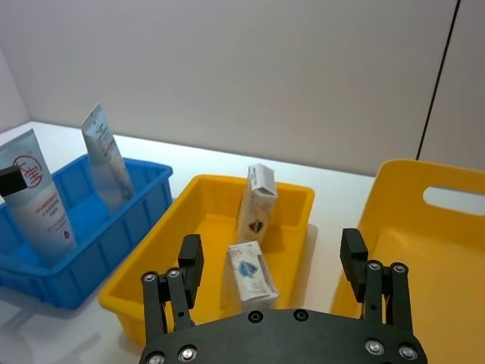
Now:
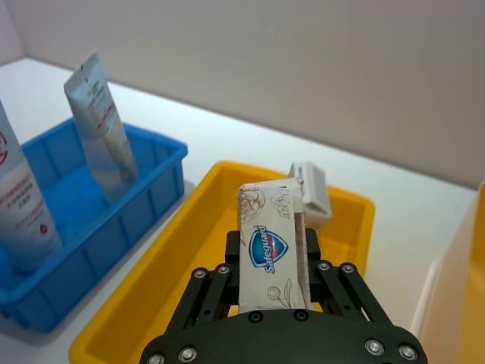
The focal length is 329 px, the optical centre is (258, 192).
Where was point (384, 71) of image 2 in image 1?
[317, 97]
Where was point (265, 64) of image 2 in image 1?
[228, 103]
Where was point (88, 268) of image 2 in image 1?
[102, 259]
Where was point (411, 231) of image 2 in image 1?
[353, 215]
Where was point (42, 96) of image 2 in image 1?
[48, 148]
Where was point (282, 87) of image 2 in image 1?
[243, 119]
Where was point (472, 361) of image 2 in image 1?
hidden
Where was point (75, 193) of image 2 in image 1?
[85, 215]
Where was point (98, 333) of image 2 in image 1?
[116, 287]
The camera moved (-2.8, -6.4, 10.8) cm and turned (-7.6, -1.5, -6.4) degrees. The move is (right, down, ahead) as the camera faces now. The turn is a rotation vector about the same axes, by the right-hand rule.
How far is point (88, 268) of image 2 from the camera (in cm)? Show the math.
Match in image 1: (102, 259)
Lens distortion: small
With the camera's turn undone = (102, 259) rotated by (7.6, 1.5, 6.4) degrees = (111, 197)
Disparity in y = 197 − 268 = -71 px
Pixels from centre = 197 − 192 = 5 px
Depth = (focal length × move down − pixels from centre × move ahead) ÷ disparity = (329 × (-6.4) − 5 × 10.8) ÷ (-71) = (-2105.6 − 54) ÷ (-71) = -2159.6 ÷ (-71) = 30.4 cm
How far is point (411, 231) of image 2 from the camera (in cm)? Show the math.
Match in image 1: (353, 215)
Lens distortion: small
With the camera's turn undone = (353, 215) rotated by (7.6, 1.5, 6.4) degrees = (361, 182)
Disparity in x = 361 − 411 = -50 px
Pixels from centre = 361 − 258 = 103 px
Depth = (focal length × move right − pixels from centre × move ahead) ÷ disparity = (329 × (-2.8) − 103 × 10.8) ÷ (-50) = (-921.2 − 1112.4) ÷ (-50) = -2033.6 ÷ (-50) = 40.7 cm
